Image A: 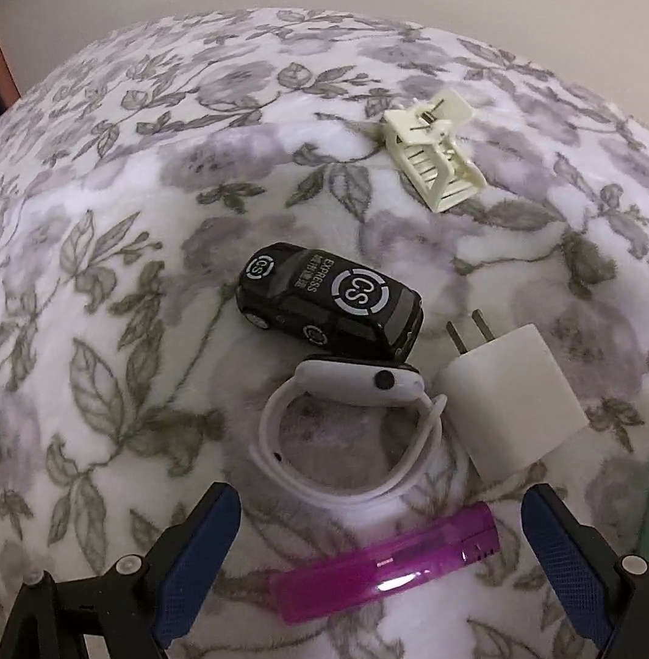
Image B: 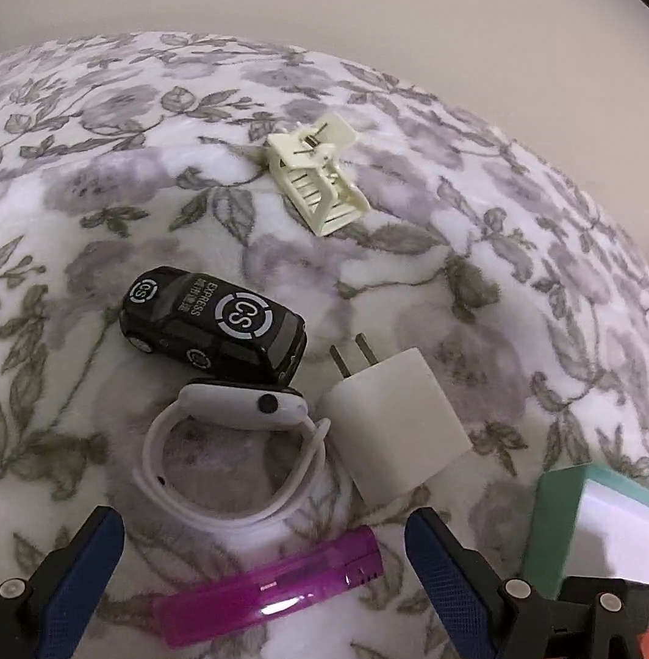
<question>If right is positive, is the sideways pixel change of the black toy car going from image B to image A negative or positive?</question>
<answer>positive</answer>
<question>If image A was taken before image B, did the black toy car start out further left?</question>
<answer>no</answer>
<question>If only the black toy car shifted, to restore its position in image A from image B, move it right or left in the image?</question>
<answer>right</answer>
